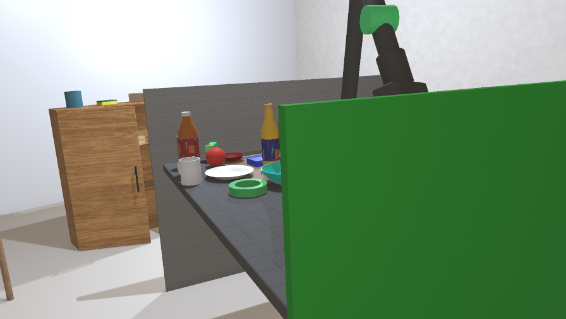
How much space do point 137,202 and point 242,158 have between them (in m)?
1.141

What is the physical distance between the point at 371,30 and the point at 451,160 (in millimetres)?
295

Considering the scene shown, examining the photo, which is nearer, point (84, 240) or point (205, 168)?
point (205, 168)

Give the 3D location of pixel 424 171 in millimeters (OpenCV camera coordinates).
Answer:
(219, 18, 634)

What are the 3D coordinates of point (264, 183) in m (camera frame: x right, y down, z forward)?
(-0.055, 0.069, 1.202)

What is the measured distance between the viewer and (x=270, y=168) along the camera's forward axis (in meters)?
1.331

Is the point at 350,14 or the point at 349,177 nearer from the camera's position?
the point at 349,177

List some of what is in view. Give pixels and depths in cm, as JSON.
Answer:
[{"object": "bowl", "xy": [235, 155], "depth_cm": 164.2}, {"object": "bottle", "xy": [270, 137], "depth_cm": 138.2}, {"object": "plate", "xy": [229, 171], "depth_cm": 142.7}]

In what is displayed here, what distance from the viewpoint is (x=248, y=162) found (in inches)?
60.62

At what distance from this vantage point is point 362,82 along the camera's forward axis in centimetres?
225.5

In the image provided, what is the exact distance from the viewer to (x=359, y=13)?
3.192 ft

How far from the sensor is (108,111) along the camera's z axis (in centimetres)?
235.5

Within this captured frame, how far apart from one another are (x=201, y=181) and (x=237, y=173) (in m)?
0.128

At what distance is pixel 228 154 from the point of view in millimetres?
1642

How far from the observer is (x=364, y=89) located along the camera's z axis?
89.34 inches

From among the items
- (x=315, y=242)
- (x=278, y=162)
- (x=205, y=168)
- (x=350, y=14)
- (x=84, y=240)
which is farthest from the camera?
(x=84, y=240)

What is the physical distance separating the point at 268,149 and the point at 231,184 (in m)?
0.239

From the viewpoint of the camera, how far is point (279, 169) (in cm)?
134.6
